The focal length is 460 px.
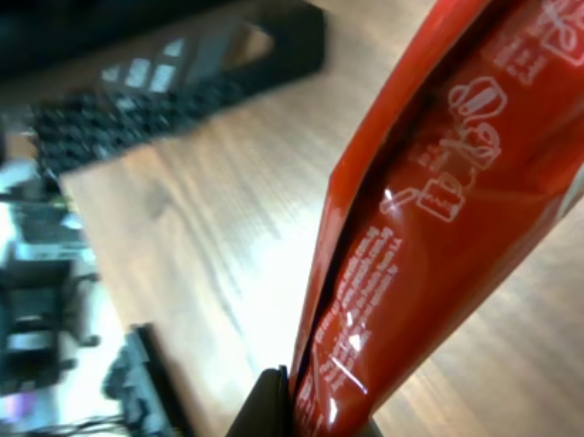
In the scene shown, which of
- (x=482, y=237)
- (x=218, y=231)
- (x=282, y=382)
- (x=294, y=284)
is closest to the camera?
(x=482, y=237)

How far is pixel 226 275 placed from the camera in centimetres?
40.3

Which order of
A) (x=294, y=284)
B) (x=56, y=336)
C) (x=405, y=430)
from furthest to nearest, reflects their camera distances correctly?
(x=56, y=336), (x=294, y=284), (x=405, y=430)

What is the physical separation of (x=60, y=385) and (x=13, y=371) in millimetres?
305

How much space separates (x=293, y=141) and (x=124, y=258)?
0.300m

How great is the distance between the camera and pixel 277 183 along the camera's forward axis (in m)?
0.364

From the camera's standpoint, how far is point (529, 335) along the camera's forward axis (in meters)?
0.221

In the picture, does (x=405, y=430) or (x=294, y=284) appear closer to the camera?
(x=405, y=430)

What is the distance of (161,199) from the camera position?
1.636 ft

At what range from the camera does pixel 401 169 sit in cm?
6.4

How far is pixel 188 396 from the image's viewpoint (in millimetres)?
434

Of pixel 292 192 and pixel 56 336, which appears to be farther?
pixel 56 336

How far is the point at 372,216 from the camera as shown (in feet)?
0.217

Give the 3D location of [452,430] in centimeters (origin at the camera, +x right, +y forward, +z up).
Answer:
(8.7, 24.5, -11.5)

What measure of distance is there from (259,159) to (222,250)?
0.089 m

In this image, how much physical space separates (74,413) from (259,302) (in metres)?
2.777

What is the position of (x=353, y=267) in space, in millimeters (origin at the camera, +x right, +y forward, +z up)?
(9, 68, -7)

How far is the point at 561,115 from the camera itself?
0.056 m

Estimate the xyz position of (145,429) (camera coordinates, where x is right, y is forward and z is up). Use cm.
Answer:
(-13.8, 43.6, -19.9)

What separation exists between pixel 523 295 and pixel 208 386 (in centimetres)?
28.8

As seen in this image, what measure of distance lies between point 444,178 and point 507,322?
0.651ft

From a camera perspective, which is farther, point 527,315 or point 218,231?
point 218,231

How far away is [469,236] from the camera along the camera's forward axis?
6.1 centimetres
